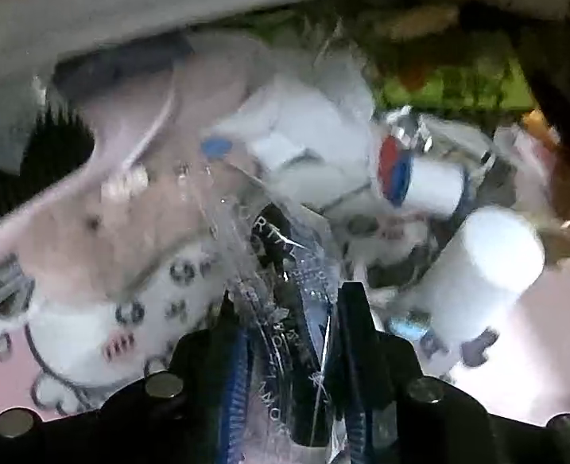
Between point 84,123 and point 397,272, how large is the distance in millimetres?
163

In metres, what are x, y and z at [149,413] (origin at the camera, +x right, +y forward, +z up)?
(-0.022, 0.076, -0.031)

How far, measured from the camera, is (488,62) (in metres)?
0.318

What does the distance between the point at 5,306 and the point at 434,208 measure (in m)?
0.206

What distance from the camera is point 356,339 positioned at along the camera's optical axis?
0.095 meters

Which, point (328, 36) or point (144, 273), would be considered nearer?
point (144, 273)

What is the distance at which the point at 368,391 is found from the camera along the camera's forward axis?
0.267 ft

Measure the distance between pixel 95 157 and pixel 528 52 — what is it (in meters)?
0.338

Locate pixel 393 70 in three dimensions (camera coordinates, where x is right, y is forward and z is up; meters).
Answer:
(0.075, 0.319, 0.110)

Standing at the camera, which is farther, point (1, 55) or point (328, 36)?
point (328, 36)

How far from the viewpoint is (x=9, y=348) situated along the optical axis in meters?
0.174

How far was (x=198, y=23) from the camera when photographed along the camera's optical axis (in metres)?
0.288

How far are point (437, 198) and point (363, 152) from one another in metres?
0.054

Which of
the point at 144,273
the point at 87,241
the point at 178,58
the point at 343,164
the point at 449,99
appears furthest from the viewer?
the point at 449,99

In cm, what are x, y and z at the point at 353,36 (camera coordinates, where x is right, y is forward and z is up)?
(4.8, 32.0, 13.5)

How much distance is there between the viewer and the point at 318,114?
26.6 cm

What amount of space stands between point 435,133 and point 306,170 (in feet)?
0.304

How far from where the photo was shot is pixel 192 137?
24.7 cm

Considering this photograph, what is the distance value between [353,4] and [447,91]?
0.116 m

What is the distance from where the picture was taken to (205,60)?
0.248m

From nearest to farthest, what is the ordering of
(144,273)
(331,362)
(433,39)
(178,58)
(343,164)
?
(331,362) → (144,273) → (178,58) → (343,164) → (433,39)

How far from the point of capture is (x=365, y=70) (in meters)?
0.305

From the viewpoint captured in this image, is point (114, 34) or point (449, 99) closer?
point (114, 34)
